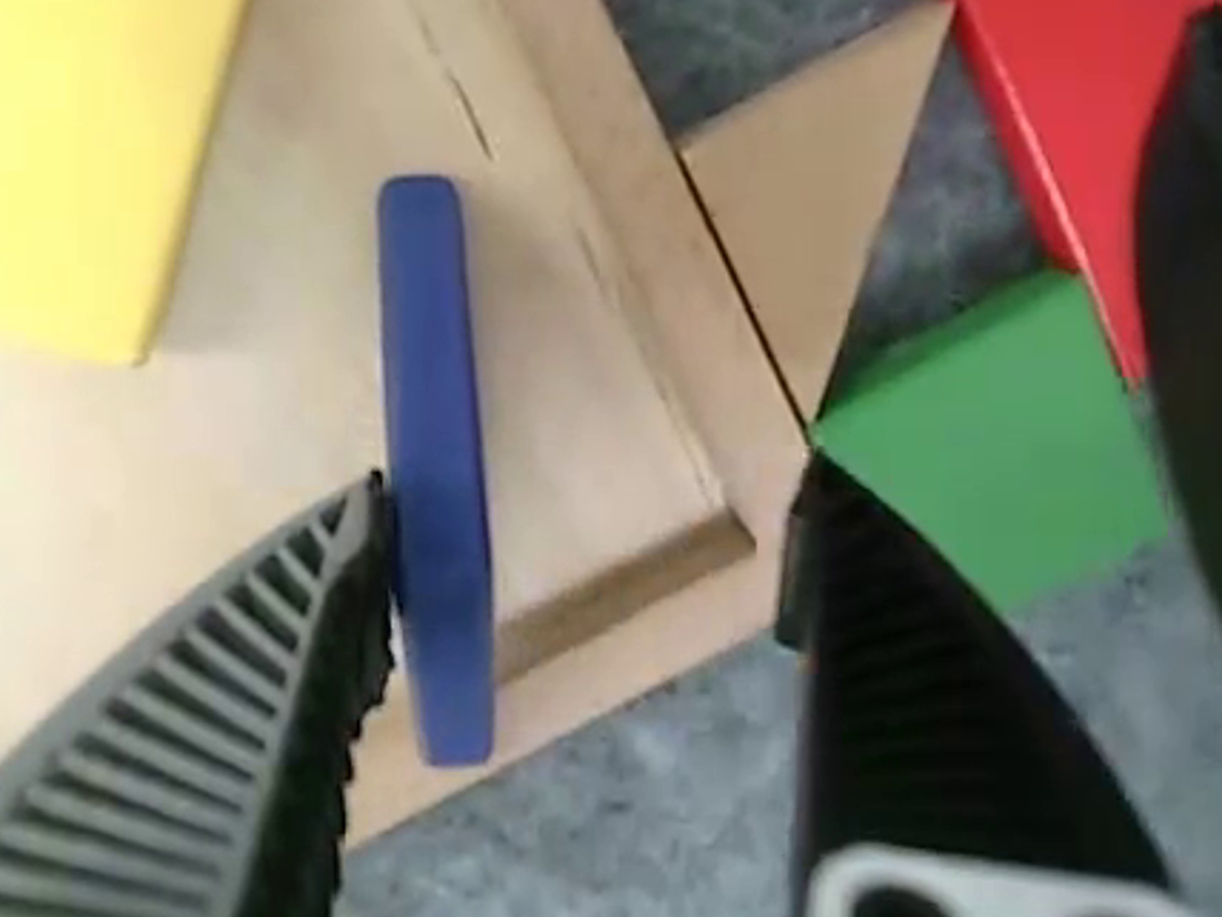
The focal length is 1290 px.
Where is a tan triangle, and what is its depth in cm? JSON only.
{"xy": [798, 167], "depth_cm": 14.8}
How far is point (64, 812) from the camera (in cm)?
8.4
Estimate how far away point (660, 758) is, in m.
0.165
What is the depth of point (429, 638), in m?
0.124
